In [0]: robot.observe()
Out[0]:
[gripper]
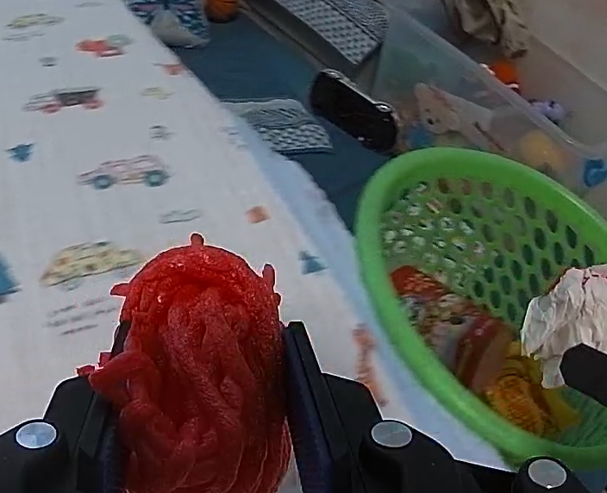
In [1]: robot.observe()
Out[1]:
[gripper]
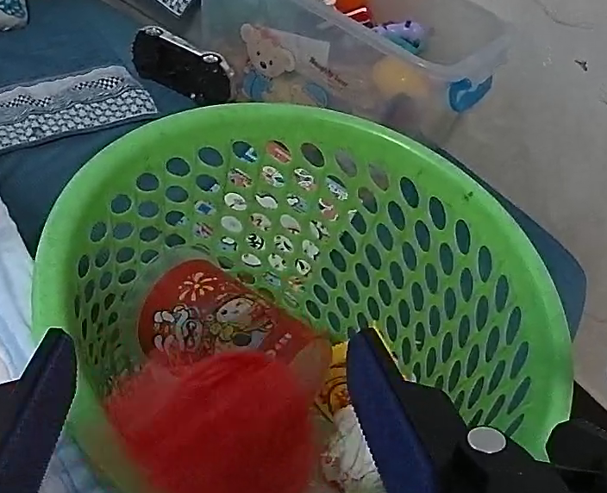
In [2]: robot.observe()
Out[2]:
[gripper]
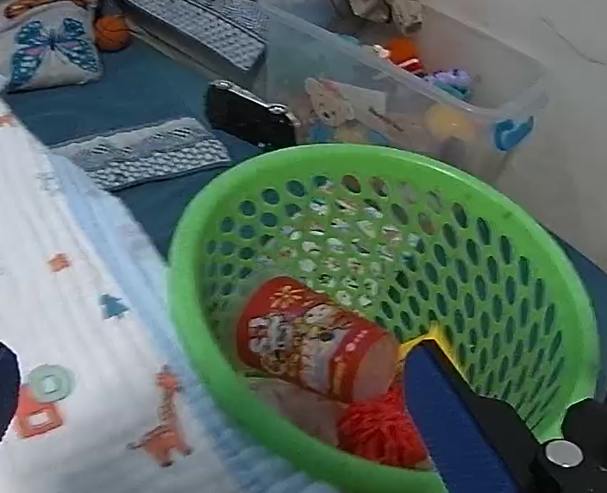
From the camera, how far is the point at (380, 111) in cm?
74.1 cm.
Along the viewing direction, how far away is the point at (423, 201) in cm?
41.6 cm.
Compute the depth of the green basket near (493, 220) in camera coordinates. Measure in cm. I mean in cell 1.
31.5 cm.
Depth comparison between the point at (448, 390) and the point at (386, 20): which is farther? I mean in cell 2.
The point at (386, 20).
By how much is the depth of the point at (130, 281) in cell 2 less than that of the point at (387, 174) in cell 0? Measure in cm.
8.7 cm.
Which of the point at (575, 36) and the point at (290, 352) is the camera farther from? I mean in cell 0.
The point at (575, 36).
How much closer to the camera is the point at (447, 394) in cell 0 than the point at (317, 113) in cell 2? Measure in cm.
58.1 cm.
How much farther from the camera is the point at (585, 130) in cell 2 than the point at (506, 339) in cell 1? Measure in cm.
50.8 cm.
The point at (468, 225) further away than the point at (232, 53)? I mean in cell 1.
No.
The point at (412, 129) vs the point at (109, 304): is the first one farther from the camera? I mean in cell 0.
Yes.
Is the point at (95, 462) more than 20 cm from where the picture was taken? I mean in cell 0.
No.
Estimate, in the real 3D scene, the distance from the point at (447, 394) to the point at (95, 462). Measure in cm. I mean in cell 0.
20.7 cm.
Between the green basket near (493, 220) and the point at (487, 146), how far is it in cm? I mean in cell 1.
61.1 cm.
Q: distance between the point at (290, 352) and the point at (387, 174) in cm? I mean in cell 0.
26.5 cm.
